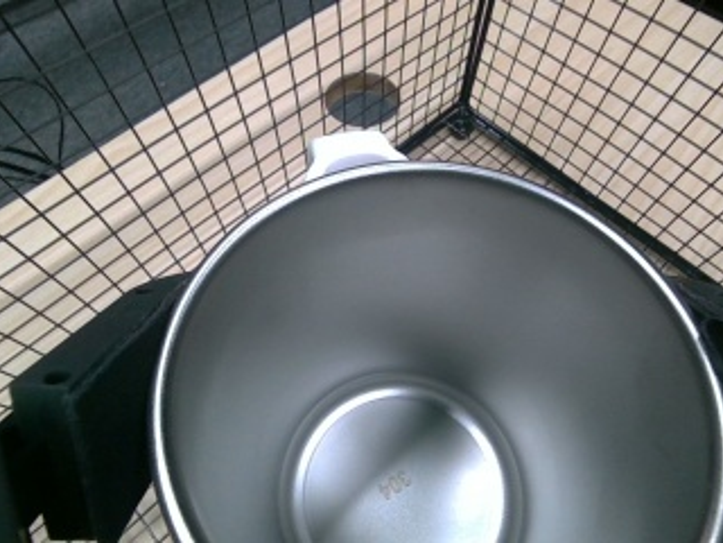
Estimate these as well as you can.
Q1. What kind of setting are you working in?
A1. It looks like an enclosure of black wire mesh with pale wood-look panels.

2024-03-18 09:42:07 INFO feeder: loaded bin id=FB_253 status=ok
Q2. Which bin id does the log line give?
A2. FB_253

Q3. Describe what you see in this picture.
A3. A shiny metal container with a white piece on its rim is seen from above between dark gripper parts, with black wire mesh and pale wood-look panels around it.

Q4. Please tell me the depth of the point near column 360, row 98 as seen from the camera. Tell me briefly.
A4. About 322 mm.

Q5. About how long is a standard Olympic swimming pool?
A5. An Olympic swimming pool is 50 metres long.

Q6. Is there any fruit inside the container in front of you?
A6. No, the container looks empty.

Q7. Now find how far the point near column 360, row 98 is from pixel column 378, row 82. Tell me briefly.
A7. Roughly 16 mm.

